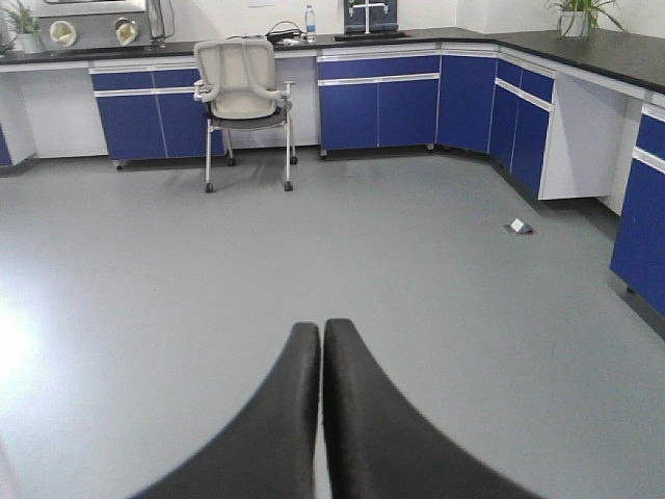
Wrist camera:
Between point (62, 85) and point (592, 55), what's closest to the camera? Point (592, 55).
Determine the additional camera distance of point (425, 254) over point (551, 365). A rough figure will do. 66 cm.
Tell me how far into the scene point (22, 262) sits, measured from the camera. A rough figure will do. 238 cm.
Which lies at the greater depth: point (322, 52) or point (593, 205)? Point (322, 52).
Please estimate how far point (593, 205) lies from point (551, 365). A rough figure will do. 131 cm.
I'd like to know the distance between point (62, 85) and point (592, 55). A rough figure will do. 320 cm.
